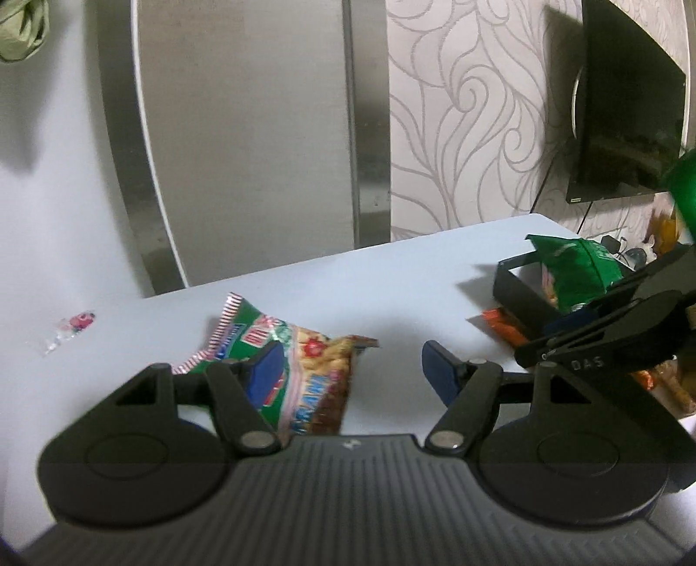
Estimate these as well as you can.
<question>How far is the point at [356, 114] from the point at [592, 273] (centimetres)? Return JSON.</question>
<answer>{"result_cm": 34.5}</answer>
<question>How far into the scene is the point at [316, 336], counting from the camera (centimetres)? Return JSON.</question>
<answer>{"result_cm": 24.3}</answer>
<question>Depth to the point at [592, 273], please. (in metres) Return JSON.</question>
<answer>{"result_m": 0.253}</answer>
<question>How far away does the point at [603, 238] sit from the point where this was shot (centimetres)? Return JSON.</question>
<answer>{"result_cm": 85.4}</answer>
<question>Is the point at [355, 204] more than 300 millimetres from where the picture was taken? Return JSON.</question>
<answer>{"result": true}</answer>
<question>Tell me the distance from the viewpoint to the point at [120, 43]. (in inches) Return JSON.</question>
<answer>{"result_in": 9.7}</answer>
